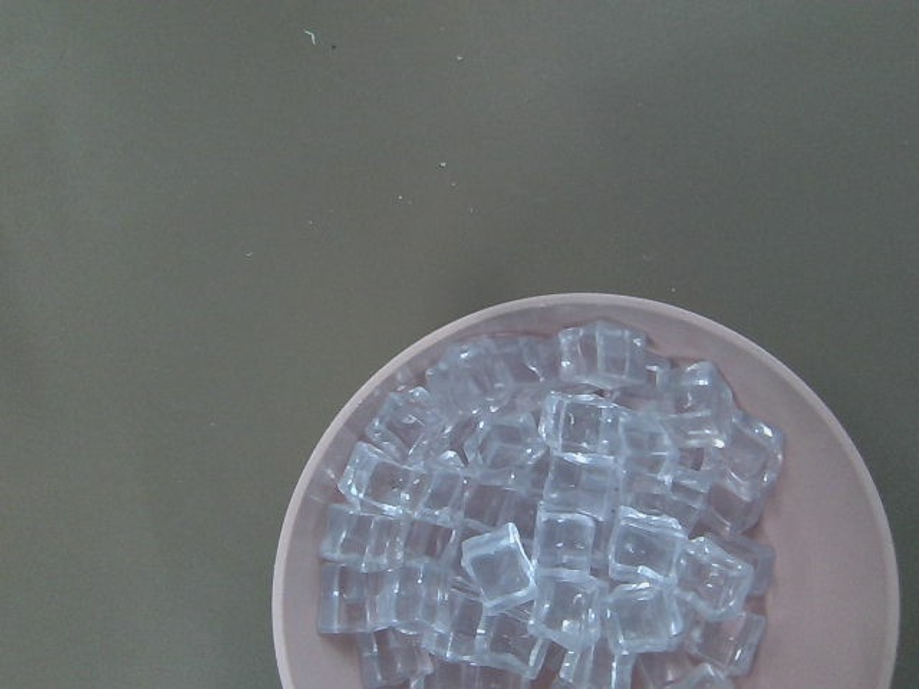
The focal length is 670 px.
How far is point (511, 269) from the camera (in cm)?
30.9
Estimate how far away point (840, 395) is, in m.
0.31
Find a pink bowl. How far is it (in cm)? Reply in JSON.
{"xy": [834, 594], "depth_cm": 23.4}
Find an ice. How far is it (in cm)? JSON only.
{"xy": [498, 567], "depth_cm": 24.7}
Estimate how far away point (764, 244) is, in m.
0.31
